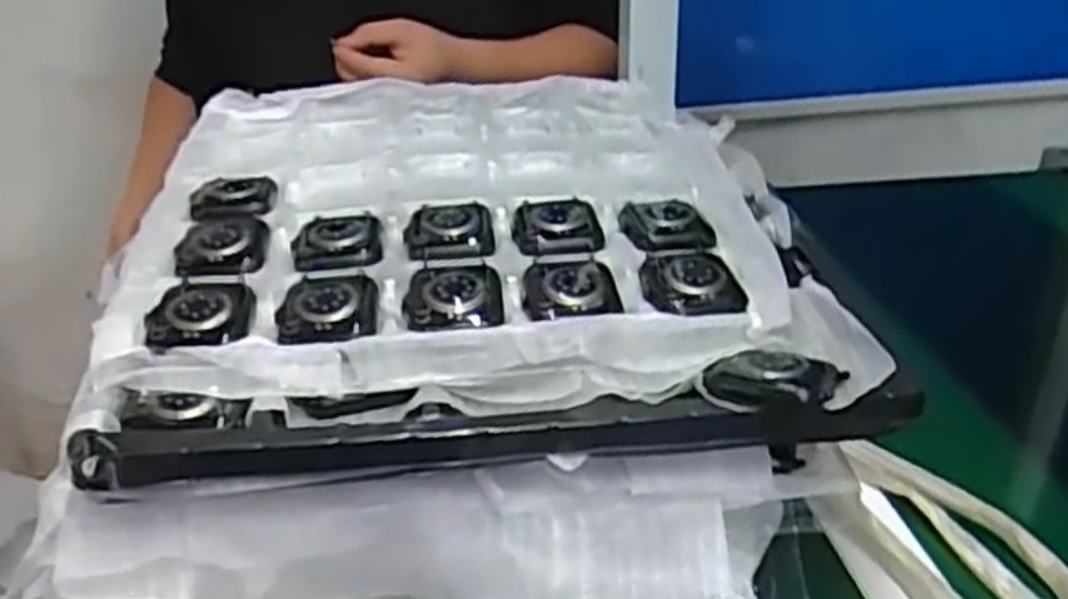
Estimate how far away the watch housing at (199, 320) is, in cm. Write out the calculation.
Endpoints: (144, 319), (254, 310)
Physical size ≈ 4.4 cm
Apparent size = √((254 − 144)² + (319 − 310)²) = 110 px
Focal length ≈ 1010 px
Depth = focal length × physical size ÷ apparent size = 1010 × 4.4 ÷ 110 = 40.4 cm
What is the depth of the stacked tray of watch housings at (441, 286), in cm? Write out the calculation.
Endpoints: (64, 430), (925, 403)
Physical size ≈ 41.9 cm
Apparent size = √((925 − 64)² + (430 − 403)²) = 861 px
Depth = focal length × physical size ÷ apparent size = 1010 × 41.9 ÷ 861 = 49.2 cm
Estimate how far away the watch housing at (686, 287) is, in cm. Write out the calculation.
Endpoints: (642, 294), (741, 287)
Physical size ≈ 4.0 cm
Apparent size = √((741 − 642)² + (294 − 287)²) = 99 px
Depth = focal length × physical size ÷ apparent size = 1010 × 4.0 ÷ 99 = 40.8 cm
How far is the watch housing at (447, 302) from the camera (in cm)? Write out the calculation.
Endpoints: (402, 303), (502, 295)
Physical size ≈ 3.9 cm
Apparent size = √((502 − 402)² + (303 − 295)²) = 100 px
Depth = focal length × physical size ÷ apparent size = 1010 × 3.9 ÷ 100 = 39.4 cm
